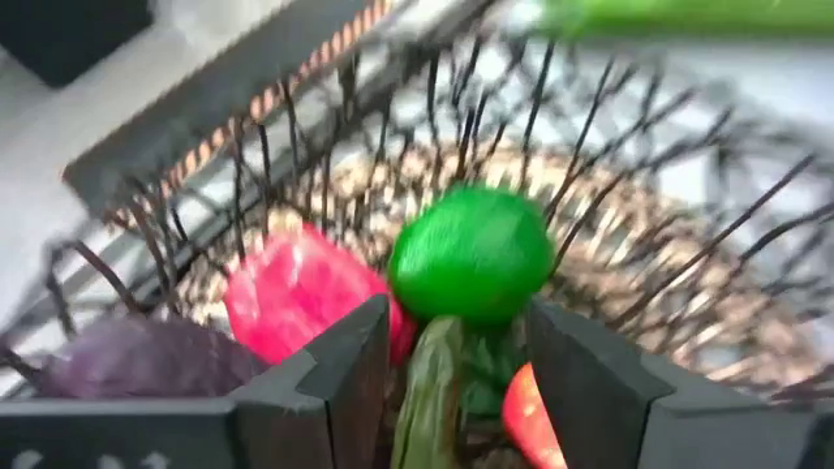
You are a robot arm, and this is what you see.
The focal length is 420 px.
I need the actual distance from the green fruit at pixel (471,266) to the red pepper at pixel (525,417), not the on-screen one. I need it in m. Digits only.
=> 0.063
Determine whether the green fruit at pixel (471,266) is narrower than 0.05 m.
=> No
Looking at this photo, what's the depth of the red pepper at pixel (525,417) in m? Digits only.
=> 0.161
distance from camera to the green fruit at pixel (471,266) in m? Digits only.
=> 0.181
